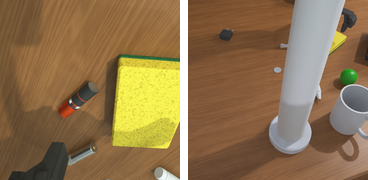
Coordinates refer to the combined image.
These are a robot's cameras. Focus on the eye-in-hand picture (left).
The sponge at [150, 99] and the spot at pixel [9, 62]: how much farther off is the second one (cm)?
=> approx. 2.9 cm
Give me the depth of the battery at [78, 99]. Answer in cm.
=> approx. 17.1 cm
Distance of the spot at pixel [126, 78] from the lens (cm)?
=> approx. 13.5 cm
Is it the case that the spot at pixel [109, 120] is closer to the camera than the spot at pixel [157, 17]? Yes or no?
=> no
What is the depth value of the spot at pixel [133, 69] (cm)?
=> approx. 13.0 cm
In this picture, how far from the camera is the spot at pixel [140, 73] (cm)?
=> approx. 13.1 cm
